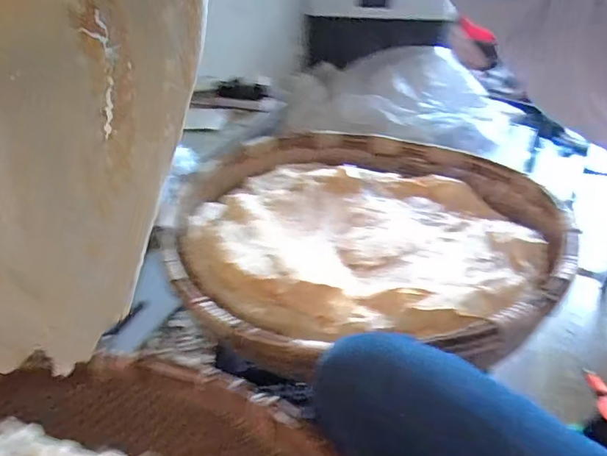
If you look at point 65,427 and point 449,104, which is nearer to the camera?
point 65,427

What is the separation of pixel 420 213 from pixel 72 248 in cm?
71.3

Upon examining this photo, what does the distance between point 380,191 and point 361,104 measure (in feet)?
3.050

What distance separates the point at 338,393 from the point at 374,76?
5.578ft

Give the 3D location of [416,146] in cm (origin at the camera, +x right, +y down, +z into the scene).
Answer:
(26.1, -18.8, 112.3)

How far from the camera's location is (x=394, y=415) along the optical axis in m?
0.535

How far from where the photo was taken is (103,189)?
34.8cm

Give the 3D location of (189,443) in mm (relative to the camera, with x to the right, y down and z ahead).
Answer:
(-139, 264, 595)

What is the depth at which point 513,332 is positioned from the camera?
1.951ft

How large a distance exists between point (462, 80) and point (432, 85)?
4.77 inches

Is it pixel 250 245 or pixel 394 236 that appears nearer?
pixel 250 245

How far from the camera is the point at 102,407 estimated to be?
0.591 meters

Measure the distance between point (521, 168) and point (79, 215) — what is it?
5.669ft

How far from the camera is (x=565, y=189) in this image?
5.859 feet

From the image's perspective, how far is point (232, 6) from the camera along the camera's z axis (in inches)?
76.90

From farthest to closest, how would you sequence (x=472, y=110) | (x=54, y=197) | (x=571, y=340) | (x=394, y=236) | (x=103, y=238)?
(x=472, y=110), (x=571, y=340), (x=394, y=236), (x=103, y=238), (x=54, y=197)

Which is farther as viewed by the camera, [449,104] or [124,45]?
[449,104]

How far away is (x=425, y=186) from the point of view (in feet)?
3.334

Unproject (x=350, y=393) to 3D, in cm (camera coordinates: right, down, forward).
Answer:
(5.2, 18.3, 53.7)

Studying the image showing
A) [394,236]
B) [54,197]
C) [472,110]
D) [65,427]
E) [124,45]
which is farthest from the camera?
[472,110]

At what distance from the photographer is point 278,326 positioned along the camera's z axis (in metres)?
0.655

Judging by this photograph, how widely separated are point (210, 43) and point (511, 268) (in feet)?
5.518

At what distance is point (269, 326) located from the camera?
65.6 cm
